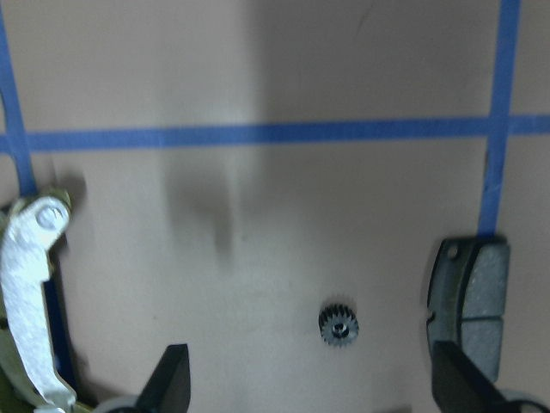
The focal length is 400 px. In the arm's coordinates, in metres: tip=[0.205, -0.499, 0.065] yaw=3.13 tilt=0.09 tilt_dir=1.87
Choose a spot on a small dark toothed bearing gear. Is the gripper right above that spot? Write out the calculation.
Small dark toothed bearing gear: at (339, 326)
Where the gripper would land: (296, 287)
Offset right in the picture ≈ 0.024 m
Offset up in the picture ≈ -0.024 m
Picture right, in the arm's axes = (cos(yaw), sin(yaw)) = (cos(3.13), sin(3.13)) = (-1.000, 0.012)
Picture up, in the arm's axes = (-sin(yaw), cos(yaw)) = (-0.012, -1.000)
Move = offset right * picture right + offset up * picture up = 0.024 * (-1.000, 0.012) + (-0.024) * (-0.012, -1.000) = (-0.024, 0.024) m
Target = tip + move = (0.205, -0.499) + (-0.024, 0.024) = (0.181, -0.475) m
Length of the move = sqrt((-0.024)^2 + 0.024^2) = 0.034 m
Lined up (within 0.02 m)? 0.034 >= 0.02, so no
